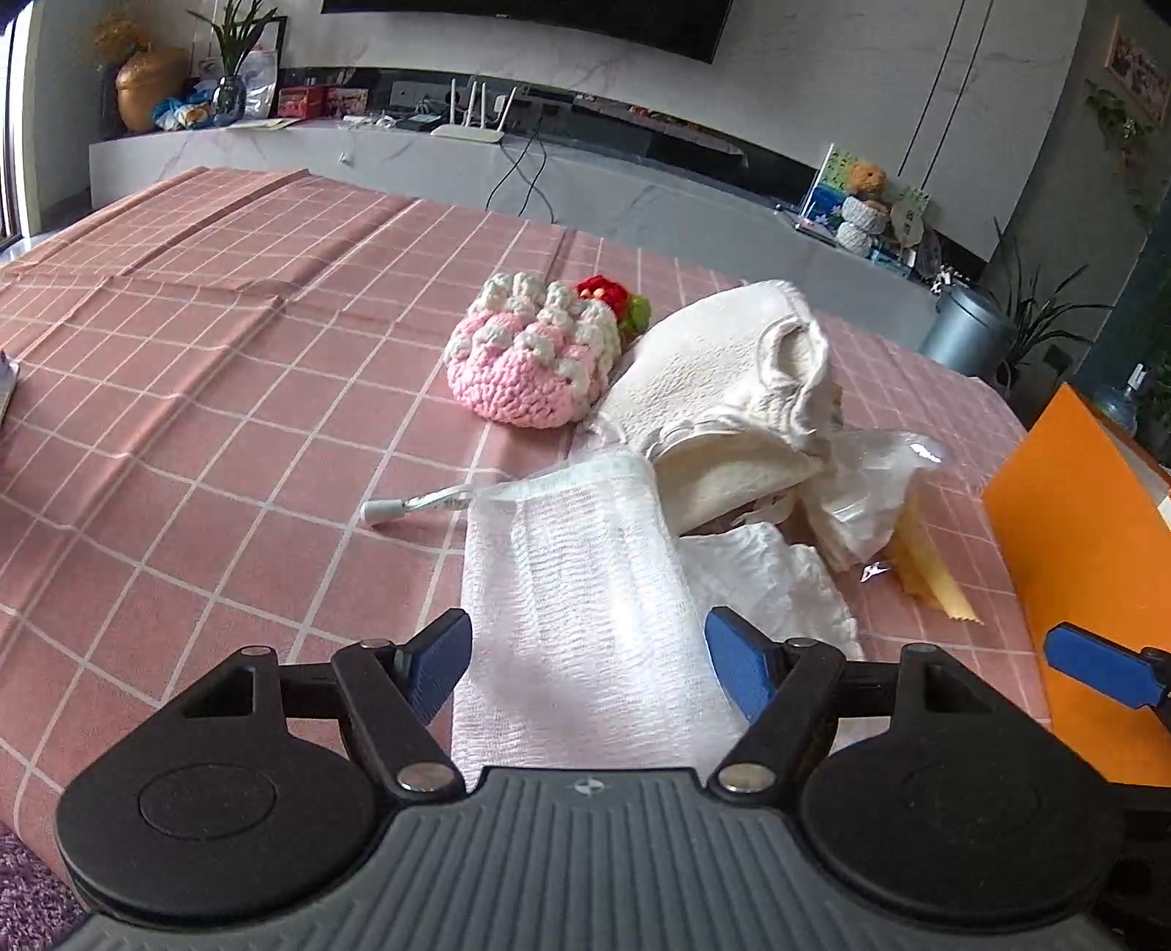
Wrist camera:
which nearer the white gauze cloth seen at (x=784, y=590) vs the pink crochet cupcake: the white gauze cloth
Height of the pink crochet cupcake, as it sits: 1.7 inches
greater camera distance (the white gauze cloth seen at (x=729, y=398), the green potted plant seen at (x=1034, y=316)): the green potted plant
